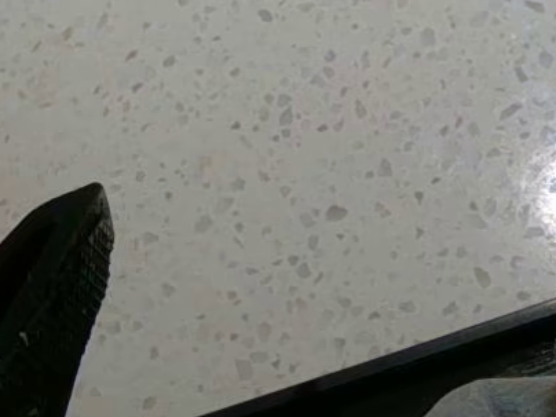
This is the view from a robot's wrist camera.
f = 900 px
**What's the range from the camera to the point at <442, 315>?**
8.5 inches

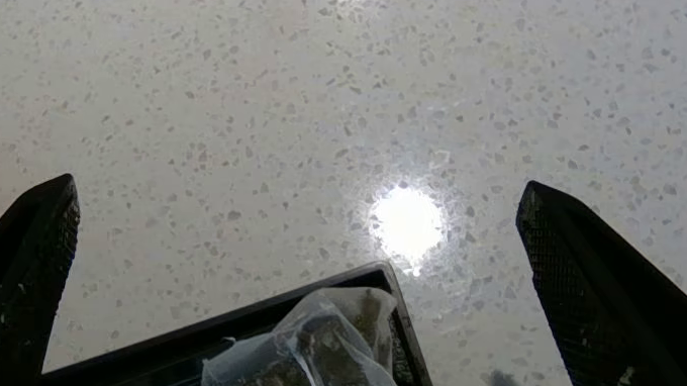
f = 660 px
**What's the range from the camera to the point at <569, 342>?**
4.3 inches

